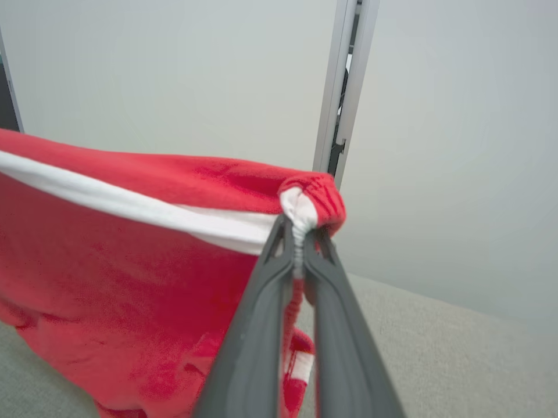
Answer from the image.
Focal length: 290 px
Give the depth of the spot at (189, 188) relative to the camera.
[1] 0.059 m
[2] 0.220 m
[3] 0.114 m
3
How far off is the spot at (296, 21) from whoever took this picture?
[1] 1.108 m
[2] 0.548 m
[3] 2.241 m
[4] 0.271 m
2
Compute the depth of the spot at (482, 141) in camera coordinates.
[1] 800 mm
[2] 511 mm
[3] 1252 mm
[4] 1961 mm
2
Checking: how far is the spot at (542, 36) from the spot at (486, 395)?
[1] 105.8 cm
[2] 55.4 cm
2
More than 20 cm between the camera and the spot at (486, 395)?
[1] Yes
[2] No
1
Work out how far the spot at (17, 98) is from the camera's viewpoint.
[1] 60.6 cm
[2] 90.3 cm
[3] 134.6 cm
2
